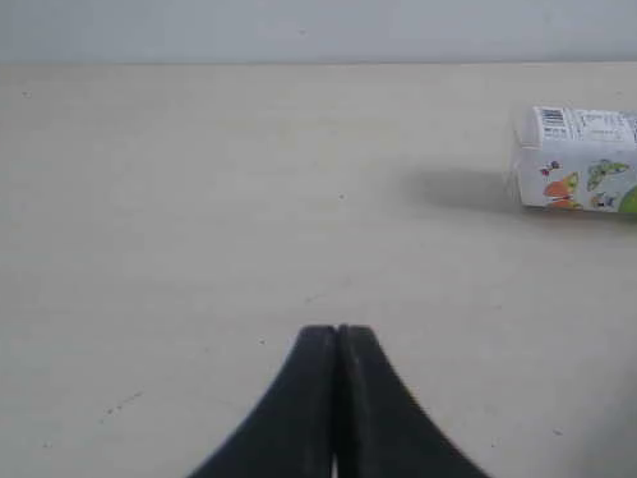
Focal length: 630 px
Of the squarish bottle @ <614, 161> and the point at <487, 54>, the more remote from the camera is the point at <487, 54>.
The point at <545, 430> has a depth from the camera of 30.6cm.
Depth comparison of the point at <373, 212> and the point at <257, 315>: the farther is the point at <373, 212>.
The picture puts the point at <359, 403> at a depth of 8.9cm.
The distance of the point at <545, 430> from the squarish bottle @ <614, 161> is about 18.7cm.
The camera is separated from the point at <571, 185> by 41.5cm.
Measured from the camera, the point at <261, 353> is 34.9cm away.
